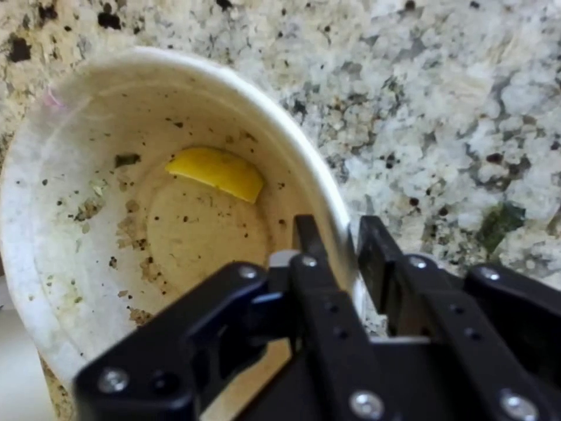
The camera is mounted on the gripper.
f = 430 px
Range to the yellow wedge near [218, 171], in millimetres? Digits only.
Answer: 225
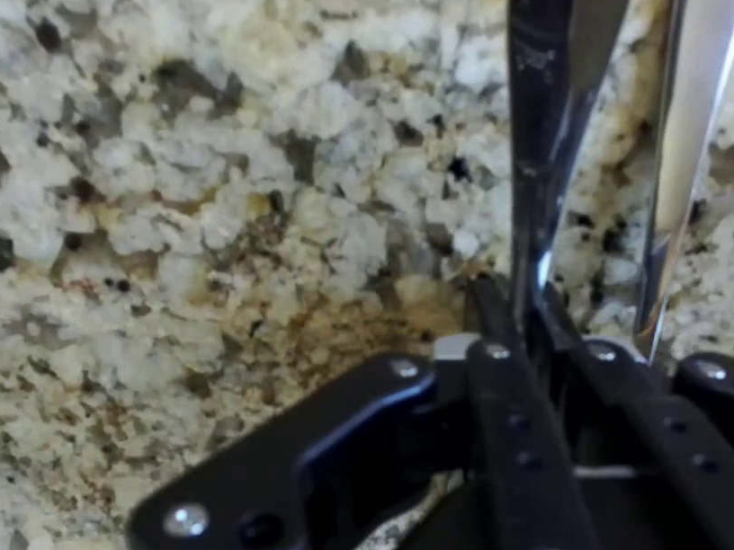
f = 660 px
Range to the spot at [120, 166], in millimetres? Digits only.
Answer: 169
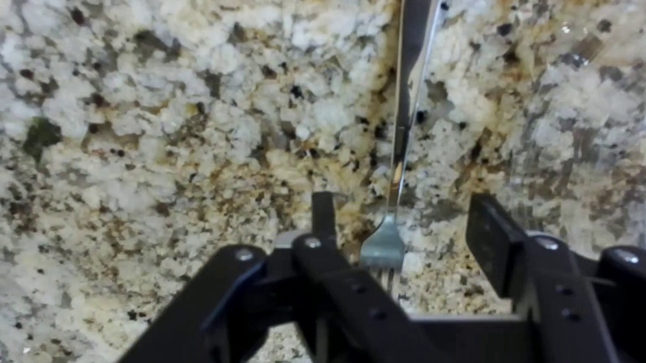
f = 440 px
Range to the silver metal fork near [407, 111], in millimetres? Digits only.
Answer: 206
